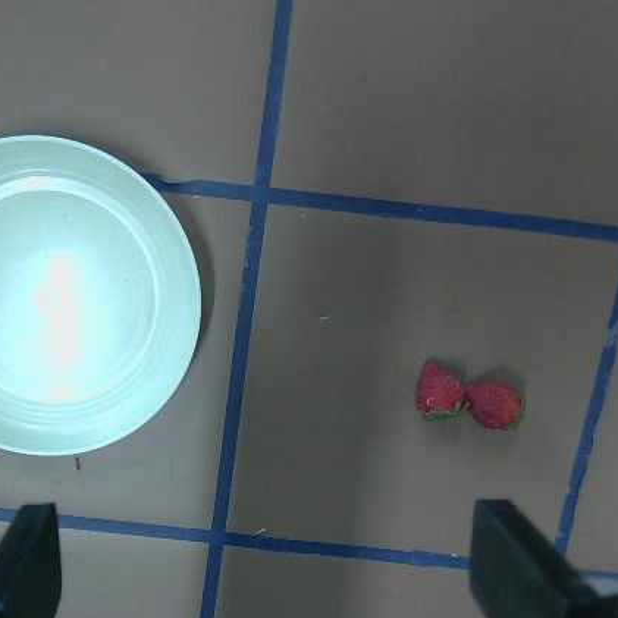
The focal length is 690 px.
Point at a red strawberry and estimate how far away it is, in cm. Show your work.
Pixel: (439, 400)
Edge pixels: (440, 367), (440, 419)
Apparent size = 419 - 367 = 52 px
True size ≈ 3.3 cm
Depth = focal length · true size / apparent size = 690 · 3.3 / 52 = 43.8 cm
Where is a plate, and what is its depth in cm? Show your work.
Pixel: (41, 278)
Edge pixels: (40, 135), (40, 454)
Apparent size = 454 - 135 = 319 px
True size ≈ 19.8 cm
Depth = focal length · true size / apparent size = 690 · 19.8 / 319 = 42.8 cm
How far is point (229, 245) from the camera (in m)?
0.437
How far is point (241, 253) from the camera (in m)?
0.438
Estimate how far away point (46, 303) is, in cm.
44.1
